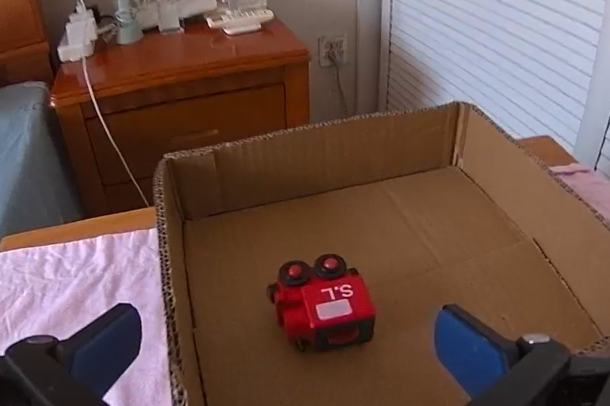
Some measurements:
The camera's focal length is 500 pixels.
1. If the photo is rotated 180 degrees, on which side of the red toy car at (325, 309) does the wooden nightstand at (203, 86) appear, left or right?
right
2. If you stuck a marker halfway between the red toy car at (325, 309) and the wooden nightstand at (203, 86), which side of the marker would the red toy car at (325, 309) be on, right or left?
right
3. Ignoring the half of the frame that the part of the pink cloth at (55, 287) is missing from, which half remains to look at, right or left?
left
